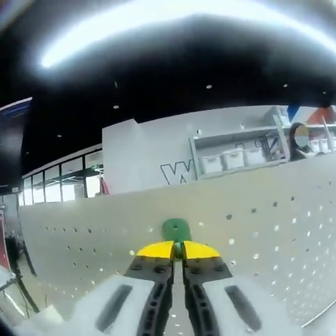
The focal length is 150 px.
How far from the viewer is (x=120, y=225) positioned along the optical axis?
13.8 centimetres

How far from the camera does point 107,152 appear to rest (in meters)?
2.732

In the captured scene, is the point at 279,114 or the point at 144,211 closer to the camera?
the point at 144,211

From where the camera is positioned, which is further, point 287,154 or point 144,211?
point 287,154

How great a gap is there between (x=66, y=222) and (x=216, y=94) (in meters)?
2.776

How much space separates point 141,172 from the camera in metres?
2.651

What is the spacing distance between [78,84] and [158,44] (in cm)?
125.0

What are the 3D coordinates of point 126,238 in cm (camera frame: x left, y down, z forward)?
(4.3, 7.1, 13.5)

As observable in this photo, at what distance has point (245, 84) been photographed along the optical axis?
2051mm

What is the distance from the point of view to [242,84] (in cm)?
207.8

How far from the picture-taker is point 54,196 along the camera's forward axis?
3.708m

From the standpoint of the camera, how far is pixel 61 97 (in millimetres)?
1717

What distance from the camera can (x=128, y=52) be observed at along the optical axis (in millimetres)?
1365

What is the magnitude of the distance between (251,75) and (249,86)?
28.8 cm

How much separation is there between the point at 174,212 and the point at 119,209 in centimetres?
5.6

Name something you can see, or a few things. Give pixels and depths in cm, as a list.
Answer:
- upright pegboard [279, 231]: 11.0 cm

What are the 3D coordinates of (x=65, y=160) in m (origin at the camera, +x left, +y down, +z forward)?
(3.142, -0.245, 3.739)

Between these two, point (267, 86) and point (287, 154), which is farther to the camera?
point (267, 86)
